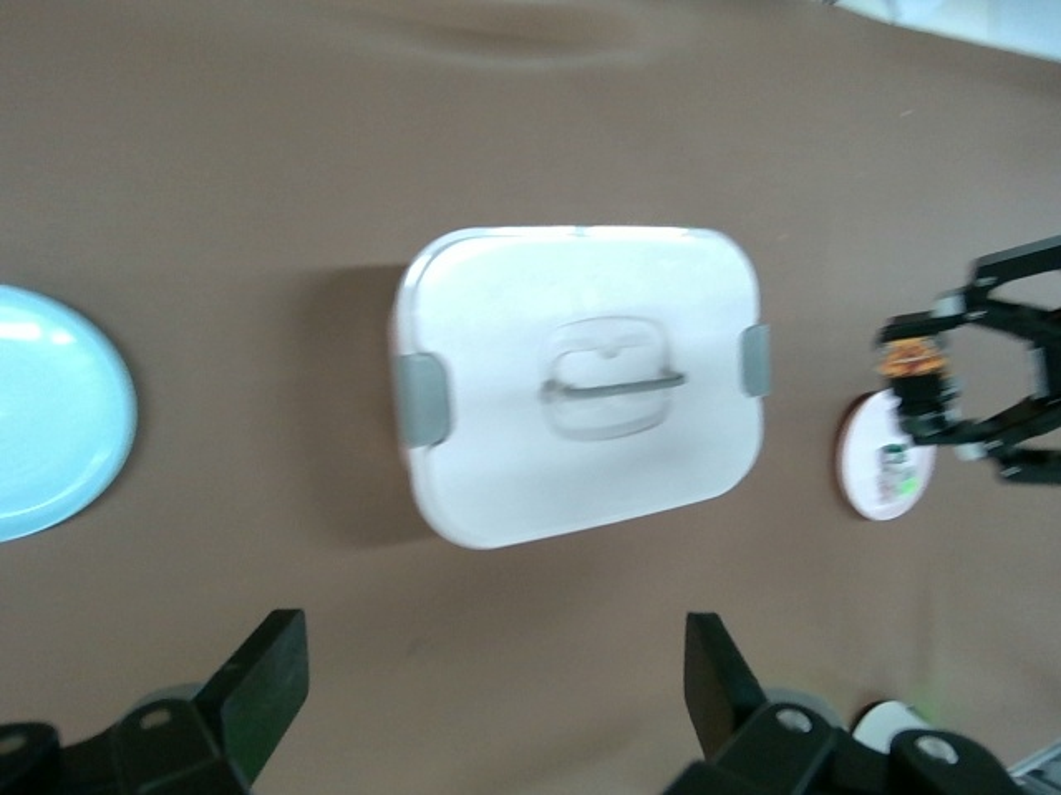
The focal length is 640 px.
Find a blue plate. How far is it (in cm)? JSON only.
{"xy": [68, 398], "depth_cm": 48.0}
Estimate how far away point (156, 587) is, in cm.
52.0
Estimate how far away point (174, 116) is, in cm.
50.4
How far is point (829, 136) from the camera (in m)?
0.822
